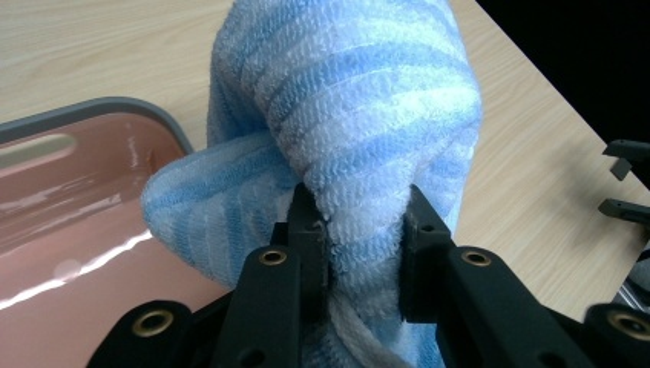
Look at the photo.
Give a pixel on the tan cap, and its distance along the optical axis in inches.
Not found.

Please tell me the depth of the pink tray near (69, 223) as seen from the camera. Measure in inches.
Approx. 9.7 inches.

Given 4.8 inches, is the towel near (368, 115) nearer the camera than that?
Yes.

